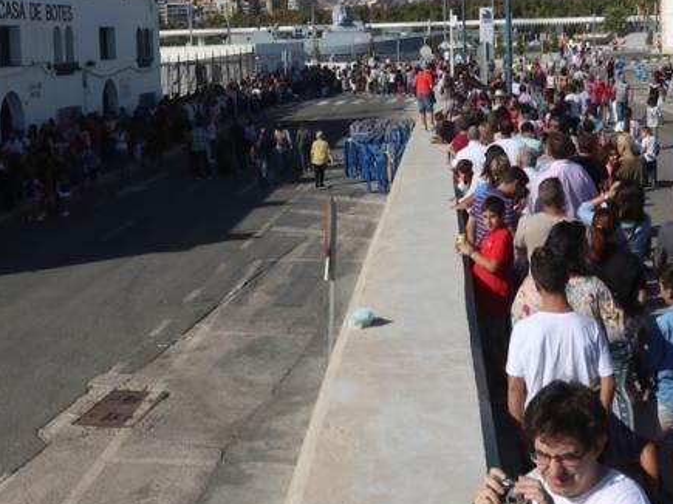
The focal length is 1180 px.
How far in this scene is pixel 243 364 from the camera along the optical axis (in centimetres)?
1313

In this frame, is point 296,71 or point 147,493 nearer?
point 147,493

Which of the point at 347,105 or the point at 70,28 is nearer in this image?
the point at 70,28

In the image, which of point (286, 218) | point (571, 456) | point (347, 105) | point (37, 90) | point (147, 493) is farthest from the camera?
point (347, 105)

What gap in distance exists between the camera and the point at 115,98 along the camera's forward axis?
1623 inches

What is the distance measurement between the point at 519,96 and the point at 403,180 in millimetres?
6696

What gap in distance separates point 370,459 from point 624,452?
1.35 m

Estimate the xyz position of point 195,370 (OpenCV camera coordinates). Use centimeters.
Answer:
(-151, 126, 1291)

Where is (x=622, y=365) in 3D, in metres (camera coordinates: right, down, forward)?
(1.53, 0.60, 6.37)

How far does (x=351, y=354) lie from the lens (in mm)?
8112

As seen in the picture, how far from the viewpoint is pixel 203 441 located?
35.0 ft

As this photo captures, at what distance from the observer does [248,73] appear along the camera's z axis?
65935mm

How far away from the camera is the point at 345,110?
4917 cm

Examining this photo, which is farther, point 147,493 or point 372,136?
point 372,136

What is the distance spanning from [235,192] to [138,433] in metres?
17.1

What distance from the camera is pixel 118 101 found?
136 ft

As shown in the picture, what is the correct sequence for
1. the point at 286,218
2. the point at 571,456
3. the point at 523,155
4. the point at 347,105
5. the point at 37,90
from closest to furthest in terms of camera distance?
the point at 571,456 → the point at 523,155 → the point at 286,218 → the point at 37,90 → the point at 347,105

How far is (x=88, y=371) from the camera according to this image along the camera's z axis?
12950 mm

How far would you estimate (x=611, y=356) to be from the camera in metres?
6.20

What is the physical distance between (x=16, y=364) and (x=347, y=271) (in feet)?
20.1

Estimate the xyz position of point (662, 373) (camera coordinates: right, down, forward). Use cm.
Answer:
(178, 66, 652)

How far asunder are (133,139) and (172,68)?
24.2m

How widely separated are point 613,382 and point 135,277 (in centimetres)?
1309
